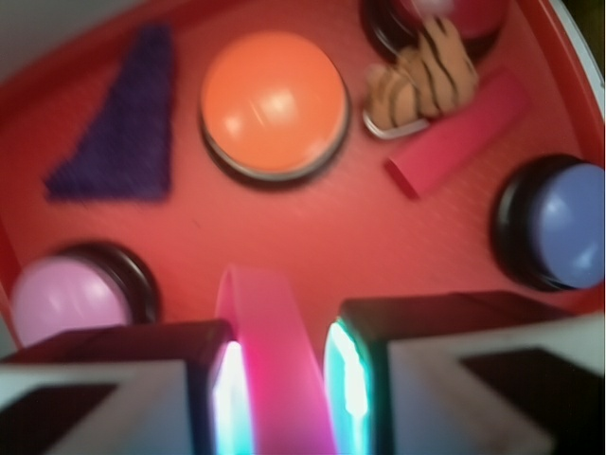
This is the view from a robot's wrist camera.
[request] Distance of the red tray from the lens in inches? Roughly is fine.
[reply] 8 inches
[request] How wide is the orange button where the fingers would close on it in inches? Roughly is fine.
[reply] 3 inches
